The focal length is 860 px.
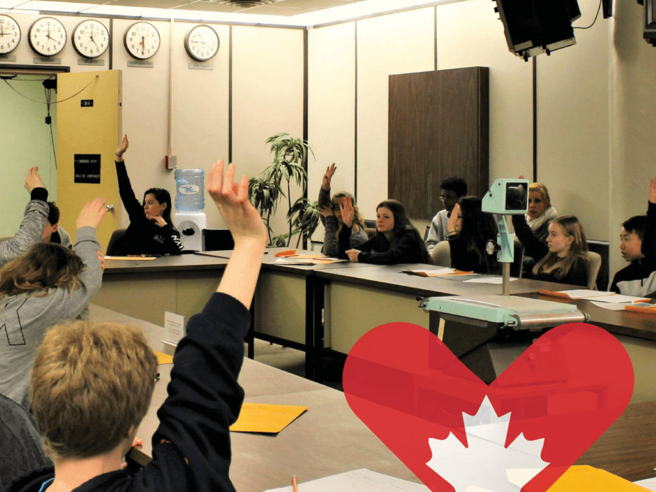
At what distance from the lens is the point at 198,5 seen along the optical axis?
8.80 m

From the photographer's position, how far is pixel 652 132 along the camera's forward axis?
582 cm

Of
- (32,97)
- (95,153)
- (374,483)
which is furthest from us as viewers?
(32,97)

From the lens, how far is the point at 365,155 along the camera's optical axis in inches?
363

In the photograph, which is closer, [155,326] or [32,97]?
[155,326]

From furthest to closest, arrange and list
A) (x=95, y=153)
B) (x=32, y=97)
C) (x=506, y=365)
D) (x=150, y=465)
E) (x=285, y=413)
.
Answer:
(x=32, y=97), (x=95, y=153), (x=506, y=365), (x=285, y=413), (x=150, y=465)

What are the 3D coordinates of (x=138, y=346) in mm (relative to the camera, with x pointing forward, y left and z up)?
(1363, 301, -160)

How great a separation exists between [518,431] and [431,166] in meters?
6.17

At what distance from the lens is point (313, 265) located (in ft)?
20.0

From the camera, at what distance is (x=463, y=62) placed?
7984 mm

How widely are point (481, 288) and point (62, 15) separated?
6107 mm

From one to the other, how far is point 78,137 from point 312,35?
3.01 metres

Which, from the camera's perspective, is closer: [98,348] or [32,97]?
[98,348]

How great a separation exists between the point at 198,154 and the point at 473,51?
337cm

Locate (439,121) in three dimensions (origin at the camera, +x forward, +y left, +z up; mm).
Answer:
(7990, -1036, 1156)

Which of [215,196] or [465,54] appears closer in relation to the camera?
[215,196]

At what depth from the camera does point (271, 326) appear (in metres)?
6.38

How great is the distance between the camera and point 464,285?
486 centimetres

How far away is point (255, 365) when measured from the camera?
320 cm

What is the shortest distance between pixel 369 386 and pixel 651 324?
2425 millimetres

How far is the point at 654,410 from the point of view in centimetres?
250

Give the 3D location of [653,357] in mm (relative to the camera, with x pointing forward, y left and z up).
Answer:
(3547, -1340, -459)

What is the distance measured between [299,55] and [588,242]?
4591mm
